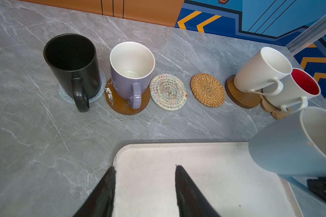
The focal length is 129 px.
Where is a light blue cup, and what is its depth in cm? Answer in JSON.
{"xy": [292, 143], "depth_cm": 17.4}
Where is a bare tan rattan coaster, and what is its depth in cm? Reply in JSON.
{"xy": [207, 89], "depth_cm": 37.3}
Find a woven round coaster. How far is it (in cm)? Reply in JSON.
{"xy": [168, 91], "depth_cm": 34.1}
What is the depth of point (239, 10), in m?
0.475
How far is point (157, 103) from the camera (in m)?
0.318
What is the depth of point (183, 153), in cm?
28.0
